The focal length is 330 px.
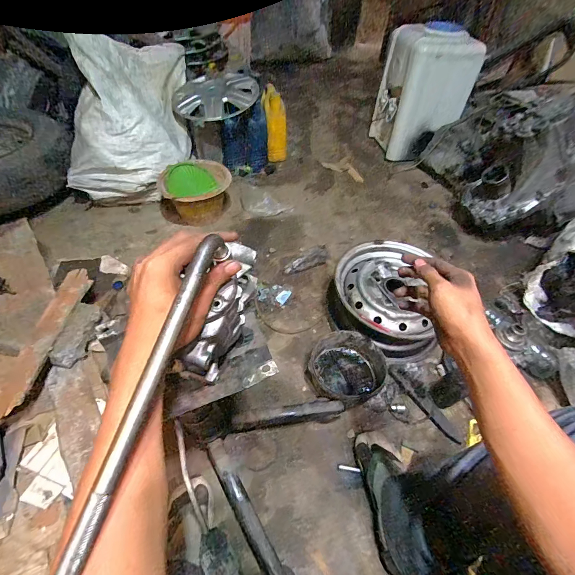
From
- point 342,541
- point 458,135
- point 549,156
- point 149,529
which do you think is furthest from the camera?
point 458,135

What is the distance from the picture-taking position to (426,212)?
4.233 feet

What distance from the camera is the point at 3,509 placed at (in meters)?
0.645

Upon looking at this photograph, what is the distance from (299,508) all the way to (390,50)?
5.636 feet

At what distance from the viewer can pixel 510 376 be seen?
348 millimetres

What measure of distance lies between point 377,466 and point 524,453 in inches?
18.35

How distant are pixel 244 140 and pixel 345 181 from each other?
479 mm

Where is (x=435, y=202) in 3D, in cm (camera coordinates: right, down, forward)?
(60.6, -35.1, 133.8)

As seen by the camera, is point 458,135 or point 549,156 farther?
point 458,135

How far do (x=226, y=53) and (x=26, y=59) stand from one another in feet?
2.745

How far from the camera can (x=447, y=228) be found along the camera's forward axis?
1337 mm

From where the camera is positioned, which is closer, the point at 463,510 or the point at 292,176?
the point at 463,510

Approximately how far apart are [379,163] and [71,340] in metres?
1.489

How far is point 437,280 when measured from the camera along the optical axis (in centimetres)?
40.0

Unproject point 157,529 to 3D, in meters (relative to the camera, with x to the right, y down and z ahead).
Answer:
(-0.105, 0.195, 0.263)

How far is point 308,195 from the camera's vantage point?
140.8cm

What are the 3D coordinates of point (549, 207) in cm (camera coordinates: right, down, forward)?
(93.1, -28.4, 115.5)

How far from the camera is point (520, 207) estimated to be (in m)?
1.082

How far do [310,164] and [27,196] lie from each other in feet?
3.913

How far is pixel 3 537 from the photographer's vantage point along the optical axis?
24.58 inches

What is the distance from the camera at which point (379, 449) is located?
2.472 ft

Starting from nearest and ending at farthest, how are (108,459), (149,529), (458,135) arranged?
1. (108,459)
2. (149,529)
3. (458,135)

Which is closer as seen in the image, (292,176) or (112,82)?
(112,82)
